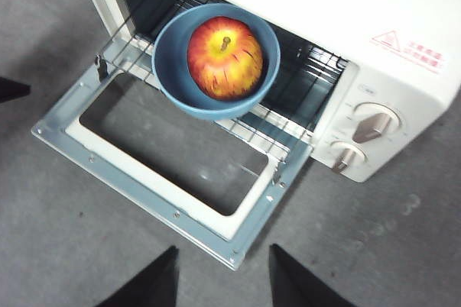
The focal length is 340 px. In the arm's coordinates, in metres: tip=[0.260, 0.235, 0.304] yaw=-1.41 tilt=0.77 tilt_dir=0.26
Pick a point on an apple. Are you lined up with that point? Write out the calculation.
Apple: at (224, 57)
Where the gripper would land if lowered straight down: (244, 298)
Offset right in the picture ≈ -0.011 m
Offset up in the picture ≈ 0.190 m
Picture right, in the arm's axes = (cos(yaw), sin(yaw)) = (cos(-1.41), sin(-1.41)) = (0.160, -0.987)
Picture up, in the arm's axes = (-sin(yaw), cos(yaw)) = (0.987, 0.160)
Move = offset right · picture right + offset up · picture up = -0.011 · (0.160, -0.987) + 0.190 · (0.987, 0.160) = (0.186, 0.041) m
New position = tip + move = (0.260, 0.235) + (0.186, 0.041) = (0.446, 0.276) m
Length of the move = √(0.186² + 0.041²) = 0.190 m
Lined up (within 0.02 m)? 0.190 ≥ 0.02, so no
